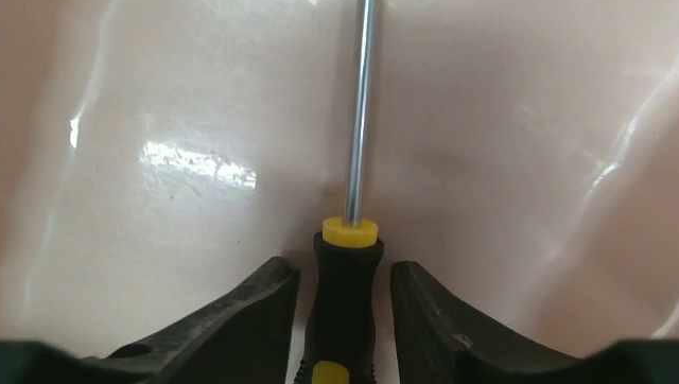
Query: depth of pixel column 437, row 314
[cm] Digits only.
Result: 9.3
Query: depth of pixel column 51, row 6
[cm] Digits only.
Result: 11.5
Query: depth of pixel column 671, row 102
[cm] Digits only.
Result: 12.7
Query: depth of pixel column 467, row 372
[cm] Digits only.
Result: 6.5
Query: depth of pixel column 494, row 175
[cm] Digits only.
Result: 13.6
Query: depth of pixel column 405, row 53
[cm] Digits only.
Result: 12.5
